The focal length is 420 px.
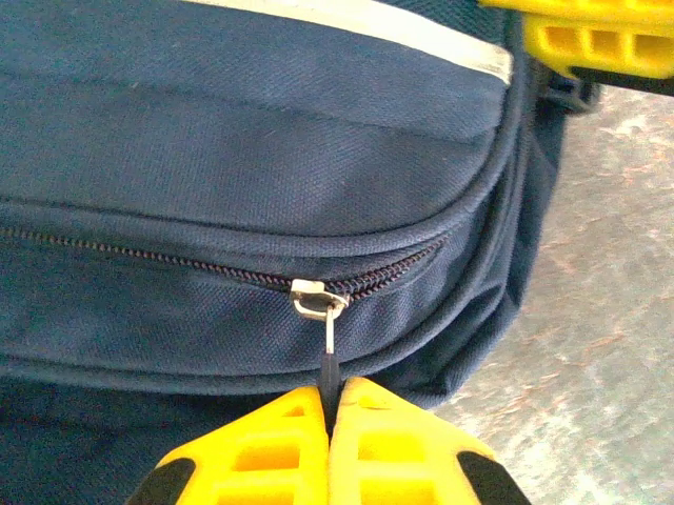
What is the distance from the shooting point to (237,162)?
0.11 m

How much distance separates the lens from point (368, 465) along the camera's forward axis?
0.06m

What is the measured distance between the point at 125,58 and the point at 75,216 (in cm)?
4.3

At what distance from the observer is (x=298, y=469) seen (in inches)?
2.38

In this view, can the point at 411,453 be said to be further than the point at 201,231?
No

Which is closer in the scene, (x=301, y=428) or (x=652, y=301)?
(x=301, y=428)

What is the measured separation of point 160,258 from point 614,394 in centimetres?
21.7

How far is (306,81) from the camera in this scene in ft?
0.36

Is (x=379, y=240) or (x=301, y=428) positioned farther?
(x=379, y=240)

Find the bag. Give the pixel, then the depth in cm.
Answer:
(263, 158), 11.1 cm

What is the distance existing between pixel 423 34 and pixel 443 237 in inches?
2.30

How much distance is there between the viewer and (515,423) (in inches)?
7.45

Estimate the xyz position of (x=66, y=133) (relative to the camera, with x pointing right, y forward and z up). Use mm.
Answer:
(-69, 107, 31)

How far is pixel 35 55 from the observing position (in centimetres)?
10.7

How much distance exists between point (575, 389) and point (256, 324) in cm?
16.8

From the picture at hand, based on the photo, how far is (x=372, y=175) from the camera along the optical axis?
11.6cm

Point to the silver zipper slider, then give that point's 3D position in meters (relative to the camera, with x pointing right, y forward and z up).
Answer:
(316,302), at (-0.004, 0.114, -0.013)

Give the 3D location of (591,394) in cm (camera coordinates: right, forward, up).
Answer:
(12.6, 19.9, -6.8)

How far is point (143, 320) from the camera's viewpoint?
0.12 m
